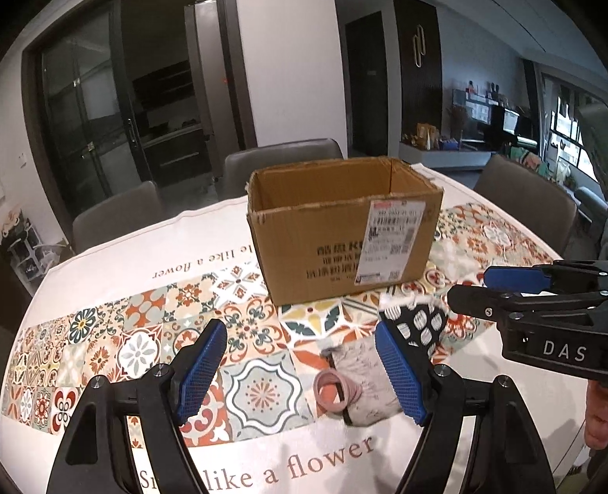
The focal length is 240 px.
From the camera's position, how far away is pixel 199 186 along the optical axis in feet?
8.93

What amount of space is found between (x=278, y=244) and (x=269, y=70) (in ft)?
4.20

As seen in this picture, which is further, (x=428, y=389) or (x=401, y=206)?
(x=401, y=206)

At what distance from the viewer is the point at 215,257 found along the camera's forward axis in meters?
0.43

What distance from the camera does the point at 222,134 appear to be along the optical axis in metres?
1.35

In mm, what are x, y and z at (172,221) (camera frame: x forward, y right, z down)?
(577, -353, -72)

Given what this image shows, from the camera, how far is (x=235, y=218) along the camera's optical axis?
1.779ft

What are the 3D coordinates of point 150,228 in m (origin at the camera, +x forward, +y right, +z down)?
(0.572, -0.428, -0.058)

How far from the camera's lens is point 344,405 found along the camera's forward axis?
0.19 m

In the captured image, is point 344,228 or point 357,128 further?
point 357,128

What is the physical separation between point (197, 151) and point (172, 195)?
0.68m

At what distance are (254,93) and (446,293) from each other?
4.335 ft

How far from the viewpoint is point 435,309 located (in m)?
0.23

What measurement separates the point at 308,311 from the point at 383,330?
0.23 meters

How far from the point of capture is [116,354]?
26.0 centimetres

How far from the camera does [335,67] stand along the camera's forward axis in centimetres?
113.6

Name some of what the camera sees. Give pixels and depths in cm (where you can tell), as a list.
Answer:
- black-and-white sock (415, 324): 22.0 cm
- pink hair band (337, 391)
- open cardboard box (343, 232): 25.9 cm
- grey sock (364, 375): 22.2 cm

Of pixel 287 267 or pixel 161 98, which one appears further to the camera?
pixel 161 98
